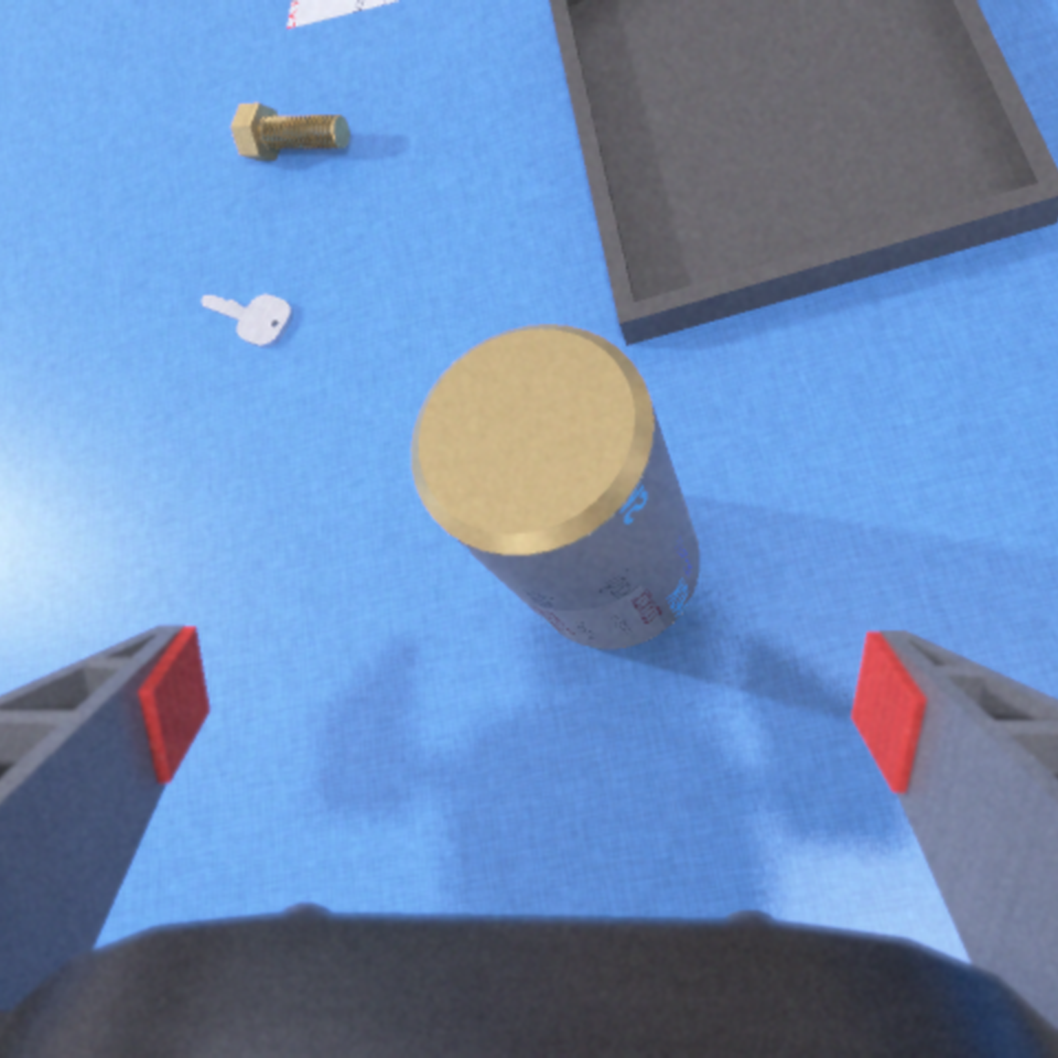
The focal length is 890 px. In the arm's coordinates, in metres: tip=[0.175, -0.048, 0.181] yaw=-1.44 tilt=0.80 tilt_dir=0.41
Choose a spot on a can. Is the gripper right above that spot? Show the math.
Can: at (560, 483)
Spot straight below the gripper: (676, 770)
Offset right in the image ≈ -0.009 m
Offset up in the image ≈ 0.059 m
Image right, in the arm's axes = (cos(yaw), sin(yaw)) = (cos(-1.44), sin(-1.44)) = (0.130, -0.991)
Image up, in the arm's axes = (-sin(yaw), cos(yaw)) = (0.991, 0.130)
Move = offset right × image right + offset up × image up = -0.009 × (0.130, -0.991) + 0.059 × (0.991, 0.130) = (0.057, 0.017) m
Goal = tip + move = (0.175, -0.048) + (0.057, 0.017) = (0.232, -0.031) m
Length of the move = √(0.057² + 0.017²) = 0.059 m
Lined up (within 0.02 m)? 0.059 ≥ 0.02, so no
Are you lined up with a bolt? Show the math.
Bolt: at (285, 133)
Spot straight below the gripper: (676, 770)
Offset right in the image ≈ -0.176 m
Offset up in the image ≈ 0.312 m
Image right, in the arm's axes = (cos(yaw), sin(yaw)) = (cos(-1.44), sin(-1.44)) = (0.130, -0.991)
Image up, in the arm's axes = (-sin(yaw), cos(yaw)) = (0.991, 0.130)
Move = offset right × image right + offset up × image up = -0.176 × (0.130, -0.991) + 0.312 × (0.991, 0.130) = (0.286, 0.215) m
Goal = tip + move = (0.175, -0.048) + (0.286, 0.215) = (0.461, 0.167) m
Length of the move = √(0.286² + 0.215²) = 0.358 m
Lined up (within 0.02 m)? 0.358 ≥ 0.02, so no
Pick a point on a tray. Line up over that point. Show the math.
Tray: at (792, 146)
Spot straight below the gripper: (676, 770)
Offset right in the image ≈ 0.062 m
Offset up in the image ≈ 0.252 m
Image right, in the arm's axes = (cos(yaw), sin(yaw)) = (cos(-1.44), sin(-1.44)) = (0.130, -0.991)
Image up, in the arm's axes = (-sin(yaw), cos(yaw)) = (0.991, 0.130)
Move = offset right × image right + offset up × image up = 0.062 × (0.130, -0.991) + 0.252 × (0.991, 0.130) = (0.258, -0.029) m
Goal = tip + move = (0.175, -0.048) + (0.258, -0.029) = (0.433, -0.077) m
Length of the move = √(0.258² + (-0.029)²) = 0.260 m
Already lined up (within 0.02 m)? 0.260 ≥ 0.02, so no
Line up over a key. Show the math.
Key: at (256, 318)
Spot straight below the gripper: (676, 770)
Offset right in the image ≈ -0.189 m
Offset up in the image ≈ 0.214 m
Image right, in the arm's axes = (cos(yaw), sin(yaw)) = (cos(-1.44), sin(-1.44)) = (0.130, -0.991)
Image up, in the arm's axes = (-sin(yaw), cos(yaw)) = (0.991, 0.130)
Move = offset right × image right + offset up × image up = -0.189 × (0.130, -0.991) + 0.214 × (0.991, 0.130) = (0.188, 0.215) m
Goal = tip + move = (0.175, -0.048) + (0.188, 0.215) = (0.363, 0.167) m
Length of the move = √(0.188² + 0.215²) = 0.286 m
Already lined up (within 0.02 m)? 0.286 ≥ 0.02, so no
